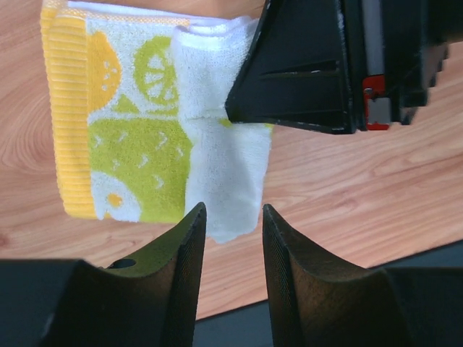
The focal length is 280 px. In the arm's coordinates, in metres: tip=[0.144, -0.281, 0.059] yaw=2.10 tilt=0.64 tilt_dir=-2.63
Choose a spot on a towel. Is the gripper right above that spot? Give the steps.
Towel: pixel (134, 159)
Spot straight below the gripper: (233, 193)
Gap right in the picture ≈ -0.063 m
Gap up in the picture ≈ 0.024 m
Picture right, in the arm's axes = (cos(yaw), sin(yaw)) = (cos(2.10), sin(2.10)) = (-0.505, 0.863)
Picture up, in the arm's axes = (-sin(yaw), cos(yaw)) = (-0.863, -0.505)
Move = gap right · picture right + gap up · picture up = -0.063 · (-0.505, 0.863) + 0.024 · (-0.863, -0.505) = (0.011, -0.066) m
New position = tip + move = (0.144, -0.281) + (0.011, -0.066) = (0.155, -0.347) m
Length of the move = √(0.011² + (-0.066)²) = 0.067 m
Lined up (within 0.02 m)? 0.067 ≥ 0.02, so no
